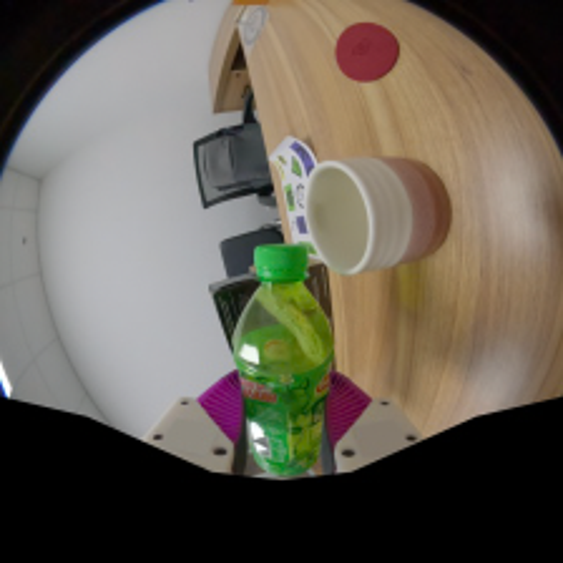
**how far away is the green bottle located at [282, 353] from the camera in this shot
Measure in centimeters.**
9.3

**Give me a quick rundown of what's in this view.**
A gripper is holding a plastic bottle with a green cap and green label next to a wooden table. On the table are a ribbed white and pink cup, a red round disc and a white printed sheet. Dark chairs and a plain white wall are in the background.

**Tell me the distance from the viewpoint to the point located at [114, 227]. Measure in centimeters.**
117.2

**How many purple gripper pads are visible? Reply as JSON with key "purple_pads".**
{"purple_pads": 2}

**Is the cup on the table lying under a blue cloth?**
No, there is no cloth over the cup.

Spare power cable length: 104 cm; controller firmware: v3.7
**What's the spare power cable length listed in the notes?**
The spare power cable is listed as 104 cm long.

**In this image, is the white paper cup located at [373, 214] over 20 centimeters away from the camera? (Y/N)**
N

